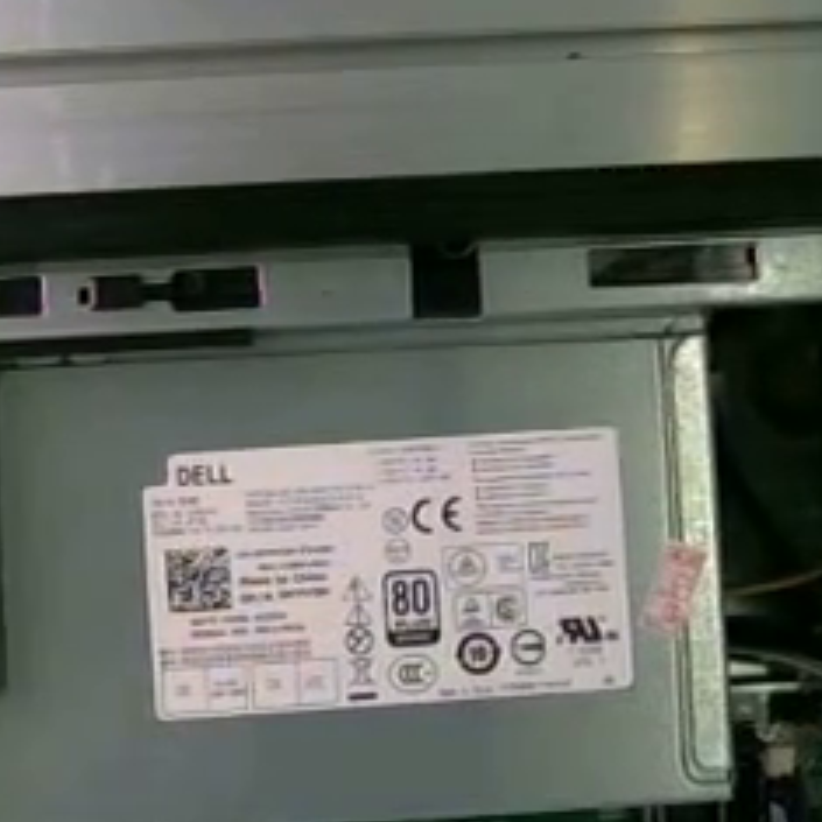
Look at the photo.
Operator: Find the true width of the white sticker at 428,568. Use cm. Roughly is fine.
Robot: 4cm
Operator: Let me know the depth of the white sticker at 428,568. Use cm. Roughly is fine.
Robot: 22cm
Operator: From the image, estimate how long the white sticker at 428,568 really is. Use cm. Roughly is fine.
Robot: 8cm
